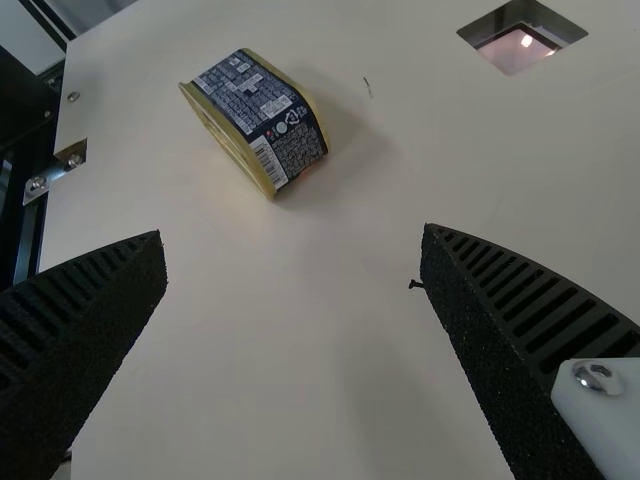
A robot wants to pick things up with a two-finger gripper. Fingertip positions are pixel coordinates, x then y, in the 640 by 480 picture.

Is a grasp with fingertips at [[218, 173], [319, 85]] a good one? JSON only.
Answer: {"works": true}

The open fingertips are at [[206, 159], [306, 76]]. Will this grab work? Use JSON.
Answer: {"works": true}

